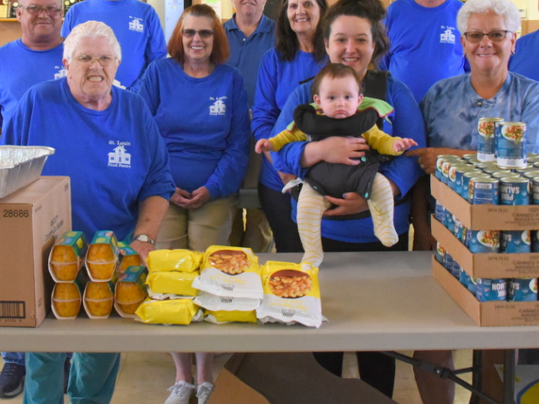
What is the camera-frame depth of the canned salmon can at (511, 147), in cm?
181.8
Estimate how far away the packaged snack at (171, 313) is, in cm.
167.2
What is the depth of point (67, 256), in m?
1.675
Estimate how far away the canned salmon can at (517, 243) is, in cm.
164.2
